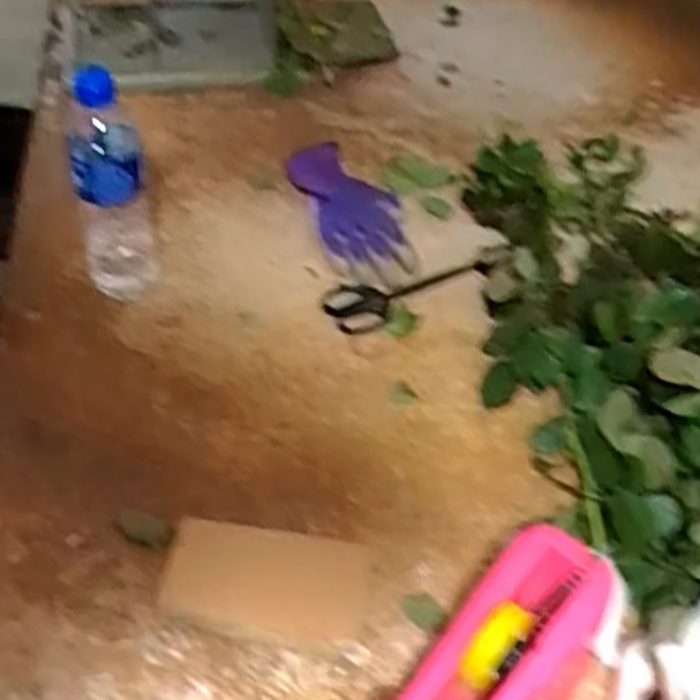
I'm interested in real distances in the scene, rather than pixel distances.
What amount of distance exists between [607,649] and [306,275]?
17.47 inches

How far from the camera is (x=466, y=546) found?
682 millimetres

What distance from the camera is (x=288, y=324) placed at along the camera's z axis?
2.765 ft

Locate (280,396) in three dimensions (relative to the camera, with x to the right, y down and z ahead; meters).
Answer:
(-0.059, 0.039, 0.775)

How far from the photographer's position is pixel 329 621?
0.63 m

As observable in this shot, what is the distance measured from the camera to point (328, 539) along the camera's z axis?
0.65m

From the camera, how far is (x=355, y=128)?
1075 mm

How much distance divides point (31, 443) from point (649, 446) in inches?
19.15

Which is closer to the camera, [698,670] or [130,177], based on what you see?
[698,670]

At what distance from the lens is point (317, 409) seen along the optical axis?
0.77 metres

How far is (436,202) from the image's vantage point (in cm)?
99.0

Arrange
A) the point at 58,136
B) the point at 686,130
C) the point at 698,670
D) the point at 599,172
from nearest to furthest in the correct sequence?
the point at 698,670
the point at 58,136
the point at 599,172
the point at 686,130

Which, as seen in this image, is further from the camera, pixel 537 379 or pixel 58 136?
pixel 58 136

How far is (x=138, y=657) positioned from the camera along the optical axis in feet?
1.99

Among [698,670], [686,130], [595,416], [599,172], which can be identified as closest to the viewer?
[698,670]

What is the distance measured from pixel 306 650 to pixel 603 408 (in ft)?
0.98

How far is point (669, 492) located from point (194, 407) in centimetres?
38.0

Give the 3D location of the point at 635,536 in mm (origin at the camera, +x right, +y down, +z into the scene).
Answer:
(212, 138, 668)

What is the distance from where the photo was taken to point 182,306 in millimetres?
808

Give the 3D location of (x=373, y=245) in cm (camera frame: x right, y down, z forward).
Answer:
(2.3, -10.5, 91.2)

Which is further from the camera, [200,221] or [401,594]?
[200,221]

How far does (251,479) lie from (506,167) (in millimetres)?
477

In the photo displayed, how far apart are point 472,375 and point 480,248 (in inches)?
6.05
